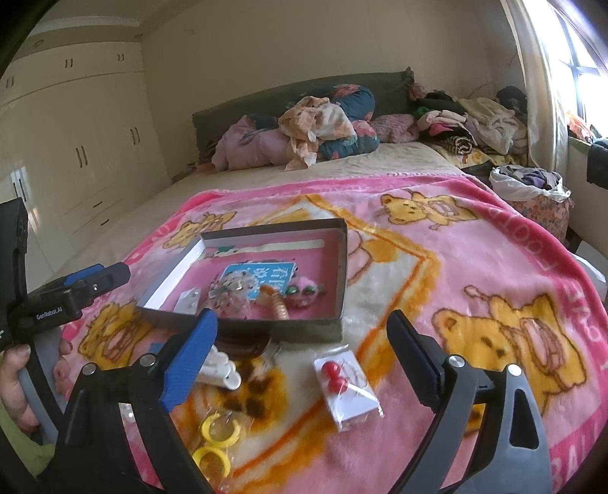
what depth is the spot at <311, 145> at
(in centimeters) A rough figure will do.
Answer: 113cm
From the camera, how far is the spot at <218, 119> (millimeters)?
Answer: 1933mm
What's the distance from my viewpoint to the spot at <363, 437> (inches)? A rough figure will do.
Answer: 5in
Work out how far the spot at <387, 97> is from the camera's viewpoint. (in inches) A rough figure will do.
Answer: 60in
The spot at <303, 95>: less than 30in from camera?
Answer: No
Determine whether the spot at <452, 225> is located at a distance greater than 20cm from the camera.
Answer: Yes
